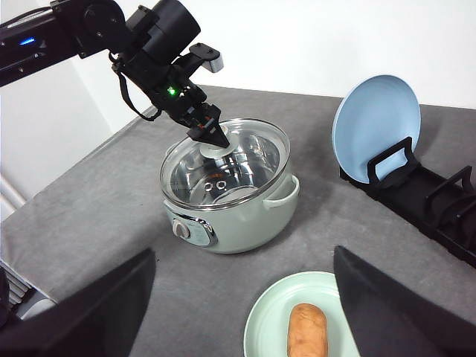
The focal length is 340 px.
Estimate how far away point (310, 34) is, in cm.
86.8
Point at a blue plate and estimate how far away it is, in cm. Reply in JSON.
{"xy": [375, 123], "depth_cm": 64.4}
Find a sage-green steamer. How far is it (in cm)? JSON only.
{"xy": [253, 216], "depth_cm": 53.9}
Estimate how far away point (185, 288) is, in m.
0.588
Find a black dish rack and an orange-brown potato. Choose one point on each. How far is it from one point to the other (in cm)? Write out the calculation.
Black dish rack: pixel (431, 201), depth ≈ 54.0 cm
Orange-brown potato: pixel (307, 331), depth ≈ 43.9 cm
Difference in the image plane ≈ 27.1 cm
Depth difference = 54.0 − 43.9 = 10.1 cm
Total distance = √(difference in the image plane² + depth difference²) = √(27.1² + 10.1²) = 28.9 cm
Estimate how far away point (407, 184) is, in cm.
63.7
